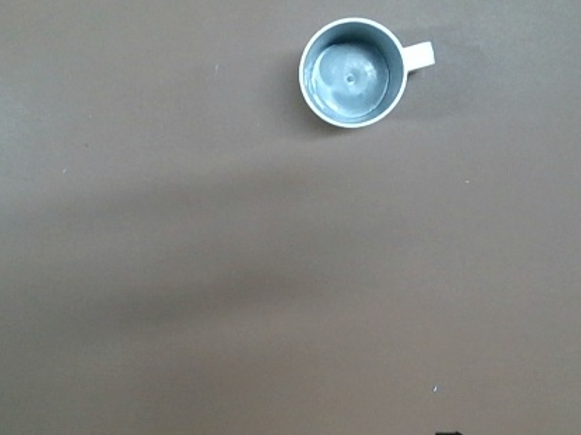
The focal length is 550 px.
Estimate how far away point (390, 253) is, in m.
0.55
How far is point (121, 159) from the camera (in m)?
0.54
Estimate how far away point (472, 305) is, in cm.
56.1
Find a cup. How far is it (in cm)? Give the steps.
Pixel: (355, 63)
Opposite edges: (316, 112), (389, 31)
Size in pixels = √((389 - 316)² + (112 - 31)²) = 109 px
Actual size ≈ 9.4 cm
Depth = focal length · actual size / size in pixels = 550 · 9.4 / 109 = 47.4 cm
